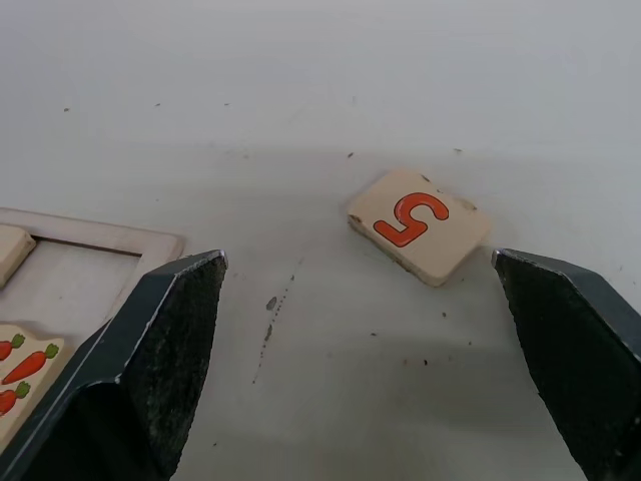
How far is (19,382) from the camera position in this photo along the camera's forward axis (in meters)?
0.096

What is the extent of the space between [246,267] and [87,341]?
0.186 ft

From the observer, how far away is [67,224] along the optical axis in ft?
0.419

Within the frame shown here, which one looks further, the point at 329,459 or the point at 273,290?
the point at 273,290

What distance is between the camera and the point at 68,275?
11.8cm

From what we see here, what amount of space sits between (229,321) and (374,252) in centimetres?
4.5

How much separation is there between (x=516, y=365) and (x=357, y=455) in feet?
0.139

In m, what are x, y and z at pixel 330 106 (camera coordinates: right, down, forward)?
(0.004, -0.052, 0.154)

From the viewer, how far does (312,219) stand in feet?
0.402

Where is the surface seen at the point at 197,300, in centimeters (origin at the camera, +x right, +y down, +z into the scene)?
(-2.6, 1.3, 8.4)

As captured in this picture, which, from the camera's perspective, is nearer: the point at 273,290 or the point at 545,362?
the point at 545,362

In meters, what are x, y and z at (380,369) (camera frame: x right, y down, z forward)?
(0.015, 0.032, 0.095)

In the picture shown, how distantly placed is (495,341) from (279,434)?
0.184 ft

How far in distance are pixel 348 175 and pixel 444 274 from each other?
0.047 meters

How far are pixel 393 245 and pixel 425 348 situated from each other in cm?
3.0

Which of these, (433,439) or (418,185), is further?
(418,185)

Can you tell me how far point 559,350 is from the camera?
0.075 meters

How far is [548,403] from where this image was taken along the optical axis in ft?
0.256

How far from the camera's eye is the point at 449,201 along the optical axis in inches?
4.64

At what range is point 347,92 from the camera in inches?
6.22

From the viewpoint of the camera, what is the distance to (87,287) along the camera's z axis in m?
0.115
